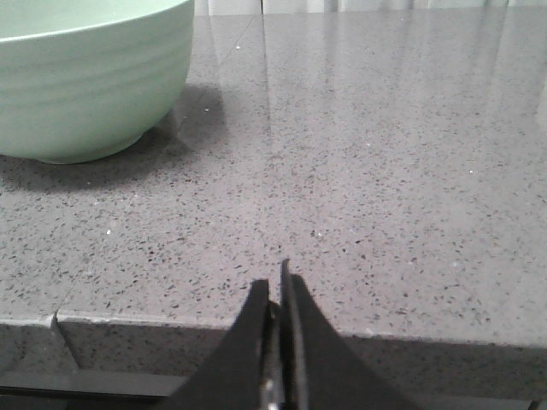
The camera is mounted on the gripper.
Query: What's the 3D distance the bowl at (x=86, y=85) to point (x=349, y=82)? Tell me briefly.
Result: About 256 millimeters.
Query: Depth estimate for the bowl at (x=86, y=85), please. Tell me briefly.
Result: It's about 231 millimeters away.
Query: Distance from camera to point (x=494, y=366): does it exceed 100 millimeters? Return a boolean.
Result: True
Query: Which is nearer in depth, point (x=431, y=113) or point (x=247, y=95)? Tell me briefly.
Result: Point (x=431, y=113), by the look of it.
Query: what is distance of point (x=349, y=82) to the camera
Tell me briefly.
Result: Depth: 410 millimeters.
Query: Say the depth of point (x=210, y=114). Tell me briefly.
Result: I'd say 363 millimeters.
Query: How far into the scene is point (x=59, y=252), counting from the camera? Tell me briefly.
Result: 219 millimeters, roughly.
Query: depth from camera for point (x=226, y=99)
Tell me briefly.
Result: The depth is 388 millimeters.
